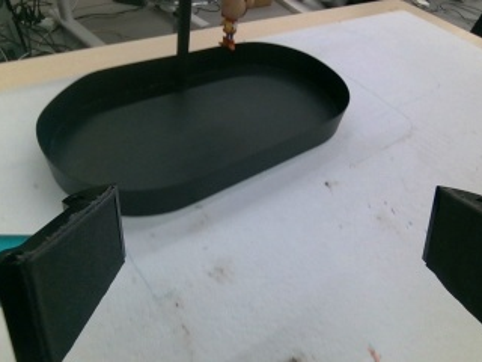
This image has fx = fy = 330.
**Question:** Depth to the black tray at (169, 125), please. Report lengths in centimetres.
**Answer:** 30.7 cm

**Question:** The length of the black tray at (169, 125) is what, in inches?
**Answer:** 11.4 in

